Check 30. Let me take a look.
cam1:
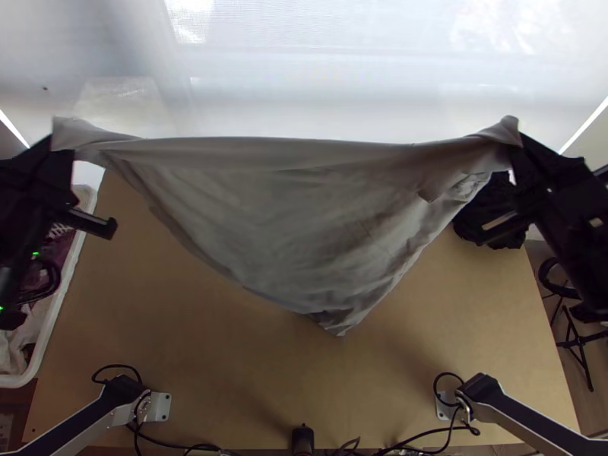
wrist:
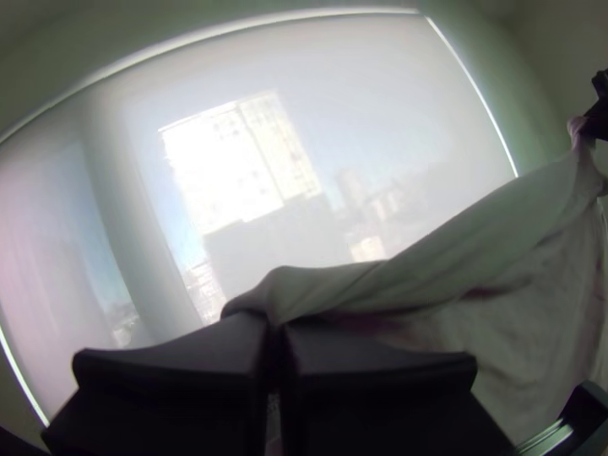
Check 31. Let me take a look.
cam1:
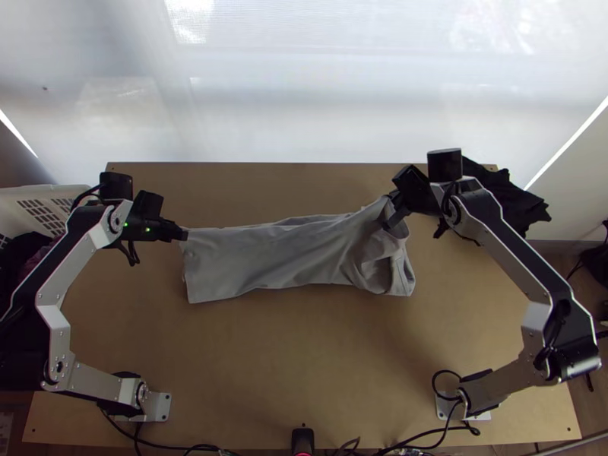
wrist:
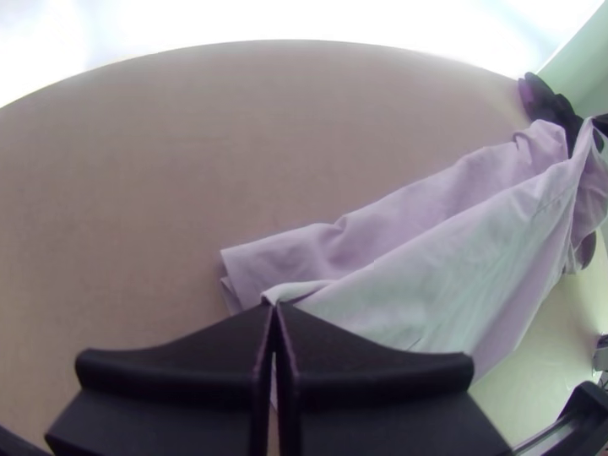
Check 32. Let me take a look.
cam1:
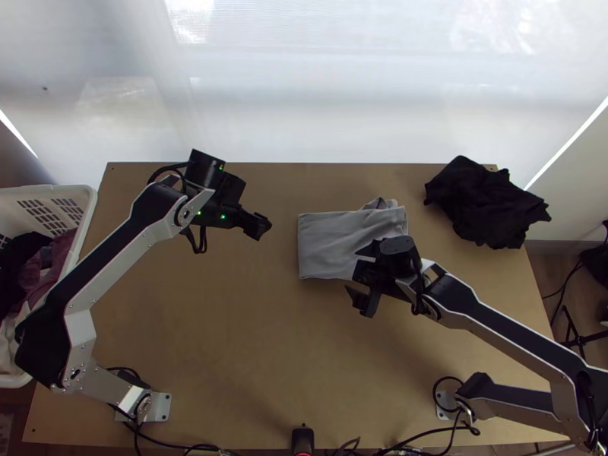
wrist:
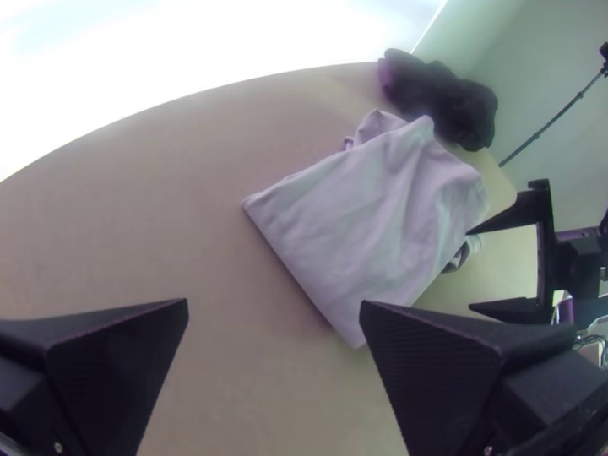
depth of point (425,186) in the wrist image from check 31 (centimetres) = 26.6
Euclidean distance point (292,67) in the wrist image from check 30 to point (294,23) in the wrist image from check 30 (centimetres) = 21.0
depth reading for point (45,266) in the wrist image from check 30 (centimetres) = 52.4
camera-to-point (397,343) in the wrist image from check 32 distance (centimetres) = 8.5
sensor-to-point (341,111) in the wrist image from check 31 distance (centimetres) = 28.5
